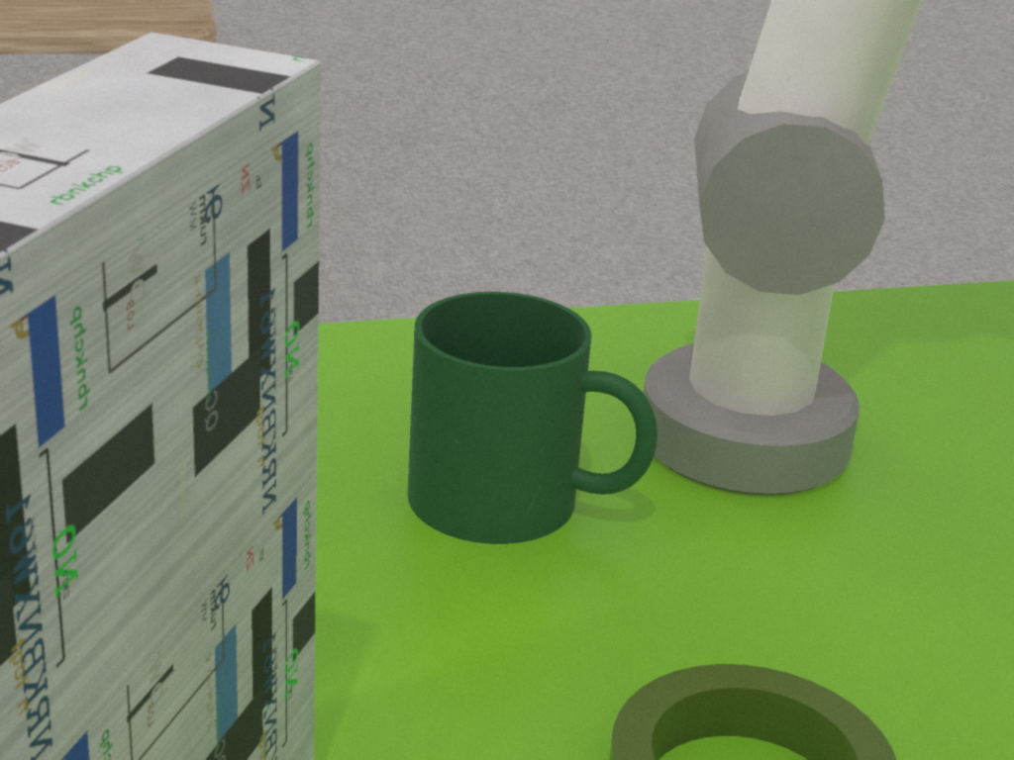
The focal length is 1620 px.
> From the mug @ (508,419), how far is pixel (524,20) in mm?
3325 millimeters
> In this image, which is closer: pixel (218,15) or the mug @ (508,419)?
The mug @ (508,419)
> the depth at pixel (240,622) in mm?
495 millimeters
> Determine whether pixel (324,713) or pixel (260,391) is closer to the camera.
Pixel (260,391)
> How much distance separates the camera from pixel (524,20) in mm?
3919 millimeters
